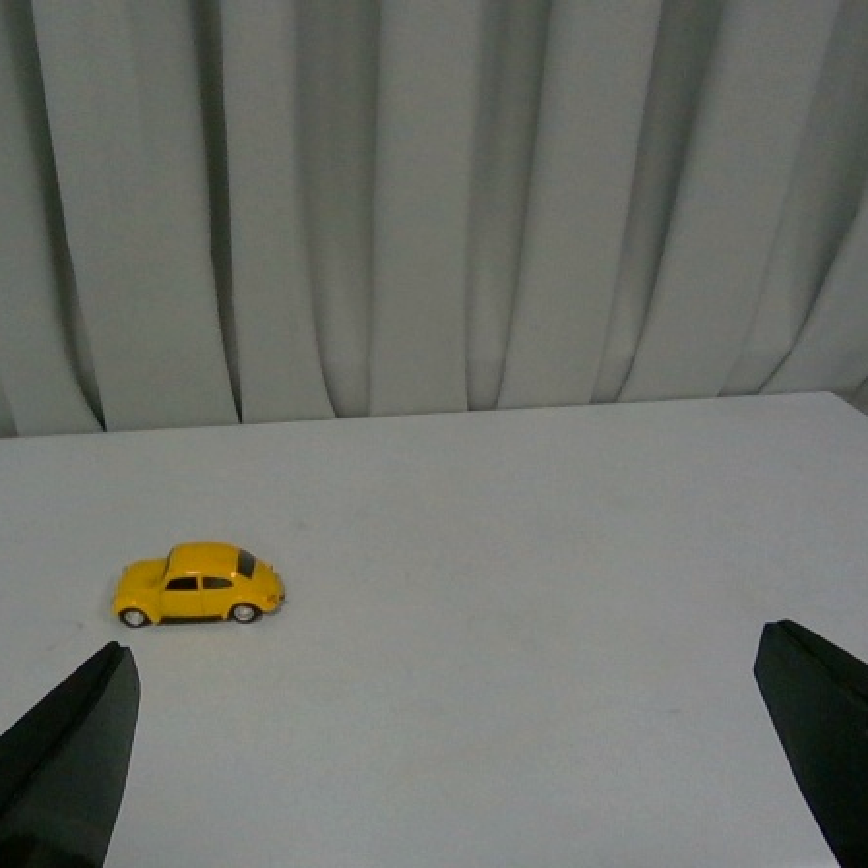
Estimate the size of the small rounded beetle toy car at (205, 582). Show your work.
Real span: about 10.0 cm
Opposite edges: (118, 586), (279, 580)
Span in pixels = sqrt((279 - 118)^2 + (586 - 580)^2) = 161 px
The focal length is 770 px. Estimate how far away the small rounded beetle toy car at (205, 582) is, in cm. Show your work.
Depth = focal length * real span / span in pixels = 770 * 10.0 / 161 = 47.8 cm
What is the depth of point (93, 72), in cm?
51.9
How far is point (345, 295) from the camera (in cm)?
64.3
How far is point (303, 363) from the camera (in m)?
0.658
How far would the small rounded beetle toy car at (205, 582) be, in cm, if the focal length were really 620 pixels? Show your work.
Depth = focal length * real span / span in pixels = 620 * 10.0 / 161 = 38.5 cm
